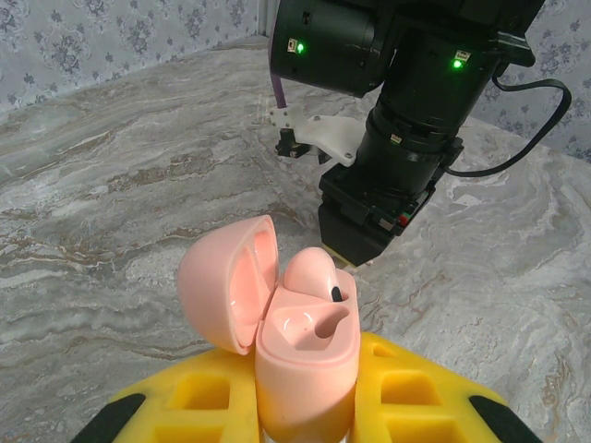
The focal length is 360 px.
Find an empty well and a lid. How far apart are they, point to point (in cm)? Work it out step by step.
Empty well: at (328, 323), depth ≈ 7.5 cm
Lid: at (226, 281), depth ≈ 6.1 cm
Difference in the image plane ≈ 2.1 cm
Depth difference = 7.5 - 6.1 = 1.4 cm
Distance = √(difference in the image plane² + depth difference²) = √(2.1² + 1.4²) = 2.5 cm
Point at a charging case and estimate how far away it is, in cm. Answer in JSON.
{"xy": [305, 361], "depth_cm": 6.0}
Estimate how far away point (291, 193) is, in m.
0.394
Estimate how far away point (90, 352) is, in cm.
24.7
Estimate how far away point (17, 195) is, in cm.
34.0
